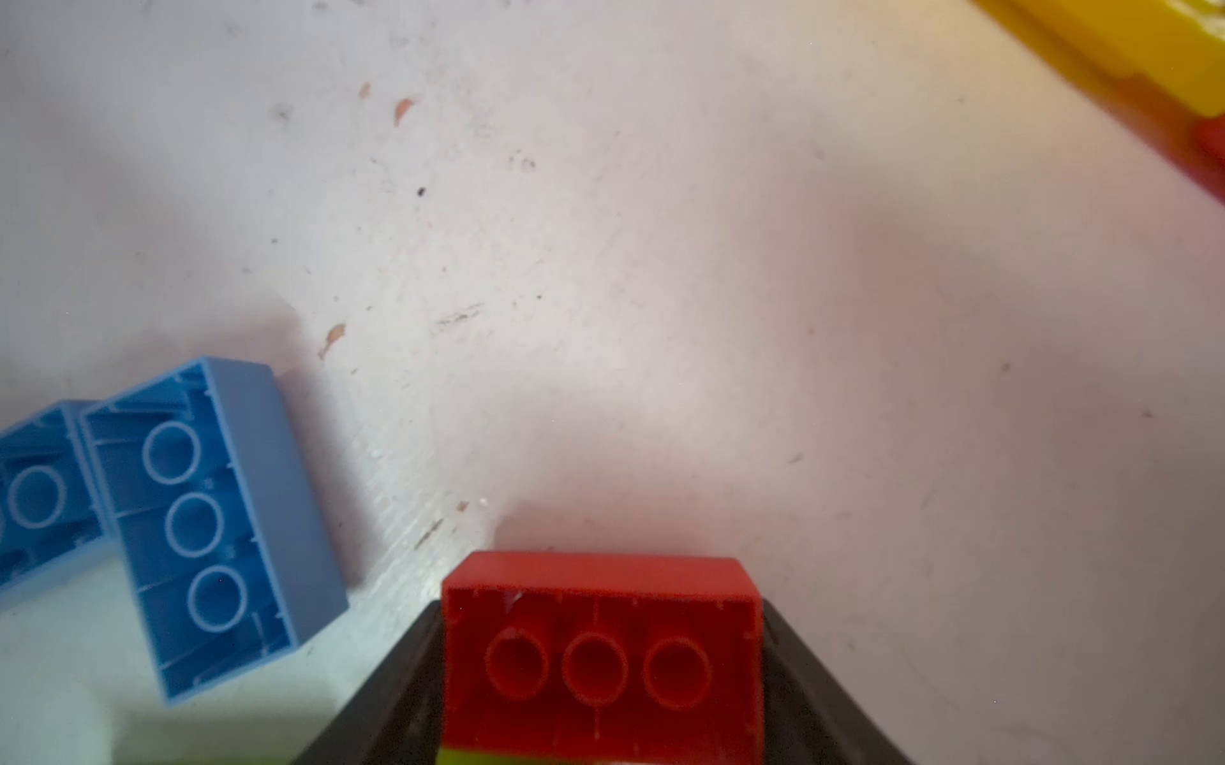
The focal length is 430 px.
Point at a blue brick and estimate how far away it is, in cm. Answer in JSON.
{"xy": [206, 498], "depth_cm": 9.5}
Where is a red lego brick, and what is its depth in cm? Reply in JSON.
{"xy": [606, 651], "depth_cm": 8.4}
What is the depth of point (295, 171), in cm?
12.1
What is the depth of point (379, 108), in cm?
12.2
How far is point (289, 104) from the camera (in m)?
0.123
